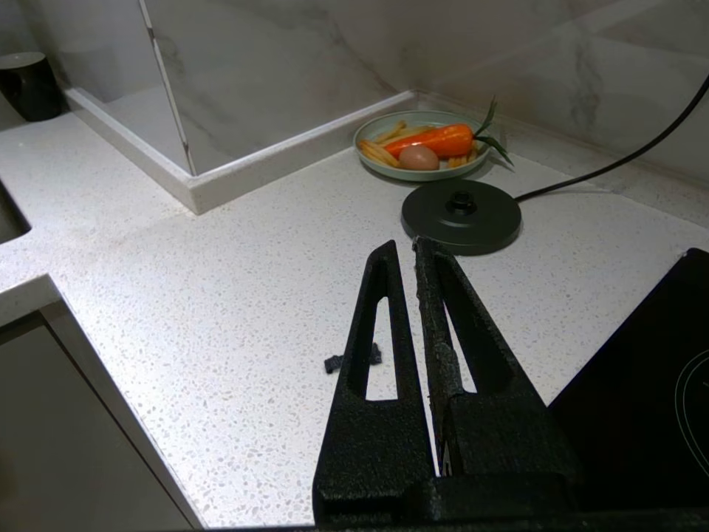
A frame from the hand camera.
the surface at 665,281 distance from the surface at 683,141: 18 cm.
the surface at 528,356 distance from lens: 41 cm.
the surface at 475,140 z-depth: 65 cm.
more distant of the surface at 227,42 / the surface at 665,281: The surface at 227,42.
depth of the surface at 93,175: 70 cm.
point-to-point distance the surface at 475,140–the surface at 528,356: 35 cm.
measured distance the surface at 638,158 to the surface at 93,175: 73 cm.
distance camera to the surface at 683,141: 52 cm.
